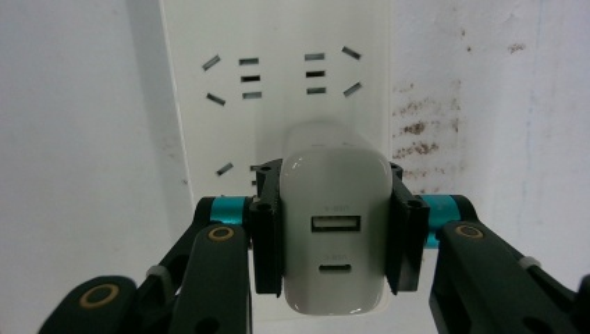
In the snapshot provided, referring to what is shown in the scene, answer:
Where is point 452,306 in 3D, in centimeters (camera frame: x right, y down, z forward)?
(3.6, 3.2, 6.8)

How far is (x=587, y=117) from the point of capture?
6.09 inches

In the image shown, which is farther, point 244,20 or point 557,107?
point 557,107

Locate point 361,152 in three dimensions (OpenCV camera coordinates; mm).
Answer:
(17, -4, 80)

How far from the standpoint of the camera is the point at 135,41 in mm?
138

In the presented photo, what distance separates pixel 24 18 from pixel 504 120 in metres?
0.233

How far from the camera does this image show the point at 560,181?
16.3cm

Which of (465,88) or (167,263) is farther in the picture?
(465,88)

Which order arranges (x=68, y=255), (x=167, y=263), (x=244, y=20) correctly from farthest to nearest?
1. (x=68, y=255)
2. (x=244, y=20)
3. (x=167, y=263)

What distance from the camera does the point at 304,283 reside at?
0.291 ft

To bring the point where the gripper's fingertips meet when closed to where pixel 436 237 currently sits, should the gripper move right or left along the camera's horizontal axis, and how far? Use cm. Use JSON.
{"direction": "right", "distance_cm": 3.0}

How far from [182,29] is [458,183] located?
0.492ft

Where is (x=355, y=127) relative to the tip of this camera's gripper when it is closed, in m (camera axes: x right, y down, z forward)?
(0.016, -0.022, 0.010)

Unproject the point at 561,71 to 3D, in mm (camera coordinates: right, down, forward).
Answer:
(132, -47, 148)

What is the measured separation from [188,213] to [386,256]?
0.359 feet

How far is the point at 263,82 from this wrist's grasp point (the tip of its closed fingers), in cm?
4.4

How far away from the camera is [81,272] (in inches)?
6.54

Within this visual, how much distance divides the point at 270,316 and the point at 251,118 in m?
0.093

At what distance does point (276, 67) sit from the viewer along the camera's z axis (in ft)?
0.380

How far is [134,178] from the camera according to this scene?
6.07 inches

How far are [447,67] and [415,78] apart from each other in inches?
0.64

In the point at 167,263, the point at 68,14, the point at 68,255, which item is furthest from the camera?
the point at 68,255

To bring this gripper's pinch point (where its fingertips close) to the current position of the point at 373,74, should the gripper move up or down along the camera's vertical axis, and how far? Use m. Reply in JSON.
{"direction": "up", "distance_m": 0.042}

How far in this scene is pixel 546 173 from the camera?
0.529 feet

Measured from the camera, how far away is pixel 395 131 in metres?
0.152

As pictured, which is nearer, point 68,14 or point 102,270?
point 68,14

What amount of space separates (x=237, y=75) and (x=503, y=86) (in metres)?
0.130
